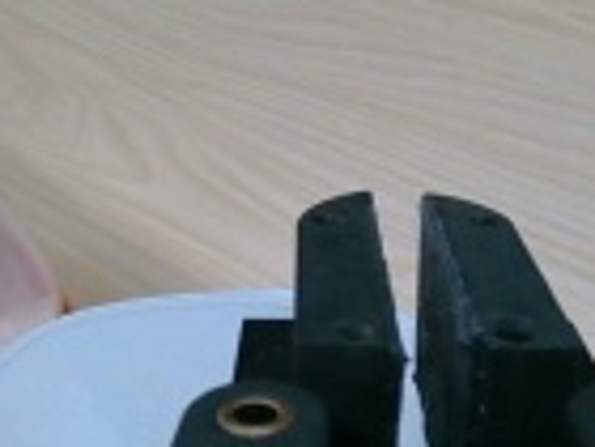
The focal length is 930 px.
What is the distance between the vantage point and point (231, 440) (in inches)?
2.63

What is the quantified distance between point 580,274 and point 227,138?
6.76 inches

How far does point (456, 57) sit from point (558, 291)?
152mm

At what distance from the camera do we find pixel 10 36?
1.770 feet

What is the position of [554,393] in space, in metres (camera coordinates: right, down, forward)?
(0.021, 0.014, 0.076)

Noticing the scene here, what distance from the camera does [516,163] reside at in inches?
13.77

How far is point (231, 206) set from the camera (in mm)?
371

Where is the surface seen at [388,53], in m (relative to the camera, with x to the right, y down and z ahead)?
(0.043, -0.080, 0.431)

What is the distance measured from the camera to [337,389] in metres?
0.08

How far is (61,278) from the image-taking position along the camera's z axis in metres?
0.36

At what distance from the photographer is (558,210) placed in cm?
32.6

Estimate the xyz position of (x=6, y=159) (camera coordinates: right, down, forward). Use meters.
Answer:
(-0.137, -0.030, 0.439)

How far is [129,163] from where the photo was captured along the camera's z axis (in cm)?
41.1

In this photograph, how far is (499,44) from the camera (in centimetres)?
41.4

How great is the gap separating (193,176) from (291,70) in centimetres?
8.2
